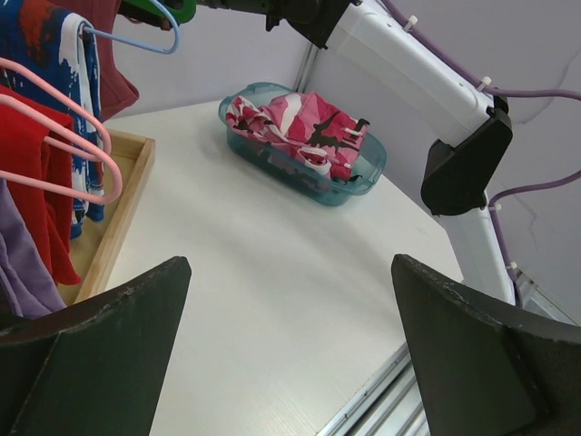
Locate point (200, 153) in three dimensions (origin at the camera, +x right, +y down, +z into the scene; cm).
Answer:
(-19.8, -14.2, 75.0)

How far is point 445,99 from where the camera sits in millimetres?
358

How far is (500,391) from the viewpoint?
0.240 feet

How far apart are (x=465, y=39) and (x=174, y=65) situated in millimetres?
618

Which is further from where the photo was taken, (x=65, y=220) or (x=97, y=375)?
(x=65, y=220)

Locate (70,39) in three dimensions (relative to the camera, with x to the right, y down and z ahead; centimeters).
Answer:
(-18.5, -15.0, 29.0)

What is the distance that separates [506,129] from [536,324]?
33.5 cm

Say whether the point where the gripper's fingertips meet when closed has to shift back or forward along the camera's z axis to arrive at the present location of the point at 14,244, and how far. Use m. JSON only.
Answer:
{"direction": "forward", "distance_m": 0.090}

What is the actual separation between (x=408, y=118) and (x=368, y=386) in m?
0.639

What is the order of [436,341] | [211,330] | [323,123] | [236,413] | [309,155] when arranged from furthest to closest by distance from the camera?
1. [323,123]
2. [309,155]
3. [211,330]
4. [236,413]
5. [436,341]

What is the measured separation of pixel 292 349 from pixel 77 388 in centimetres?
48.3

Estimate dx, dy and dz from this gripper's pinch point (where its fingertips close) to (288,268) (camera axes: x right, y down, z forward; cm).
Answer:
(-0.8, 6.6, 47.4)

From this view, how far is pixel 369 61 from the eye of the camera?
0.367m

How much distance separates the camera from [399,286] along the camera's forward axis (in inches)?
5.50

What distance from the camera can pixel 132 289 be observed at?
0.344ft

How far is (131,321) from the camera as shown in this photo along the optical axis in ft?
0.322

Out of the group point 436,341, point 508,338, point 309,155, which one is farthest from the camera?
point 309,155

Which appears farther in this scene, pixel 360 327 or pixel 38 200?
pixel 360 327

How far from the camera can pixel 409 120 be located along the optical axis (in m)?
0.879

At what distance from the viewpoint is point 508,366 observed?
0.070 metres

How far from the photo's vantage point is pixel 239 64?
0.880 m

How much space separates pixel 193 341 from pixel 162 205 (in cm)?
25.7

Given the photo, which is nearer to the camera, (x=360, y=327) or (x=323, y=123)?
(x=360, y=327)

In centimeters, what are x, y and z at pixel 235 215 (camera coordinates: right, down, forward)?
(-10.9, -1.0, 66.6)

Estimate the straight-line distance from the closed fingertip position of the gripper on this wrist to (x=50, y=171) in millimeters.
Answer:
235

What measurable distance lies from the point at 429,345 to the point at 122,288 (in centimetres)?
9.6

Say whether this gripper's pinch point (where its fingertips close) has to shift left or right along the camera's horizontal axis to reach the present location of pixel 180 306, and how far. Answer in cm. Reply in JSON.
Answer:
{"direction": "left", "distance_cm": 4.4}
